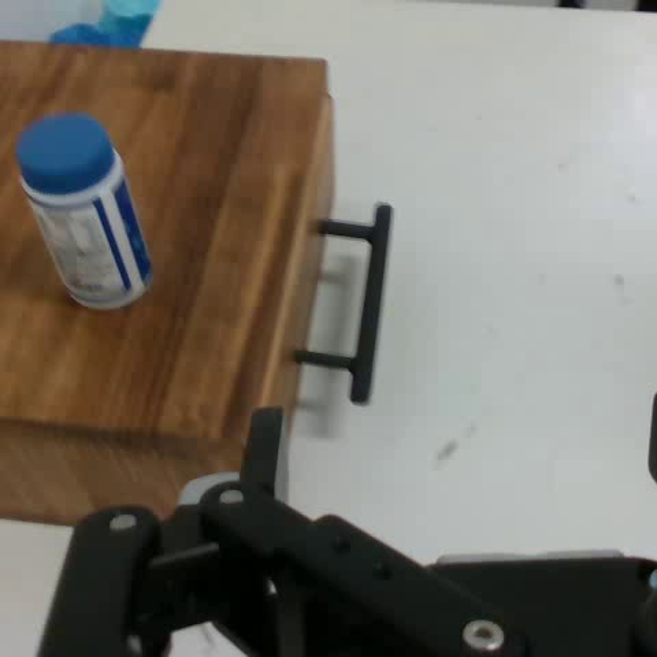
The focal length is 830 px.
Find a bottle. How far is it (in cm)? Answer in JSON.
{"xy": [86, 208], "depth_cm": 41.6}
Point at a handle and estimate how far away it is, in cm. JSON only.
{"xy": [371, 305], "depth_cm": 58.4}
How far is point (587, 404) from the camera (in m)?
0.596
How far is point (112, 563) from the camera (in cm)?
11.8
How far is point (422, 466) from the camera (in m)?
0.565
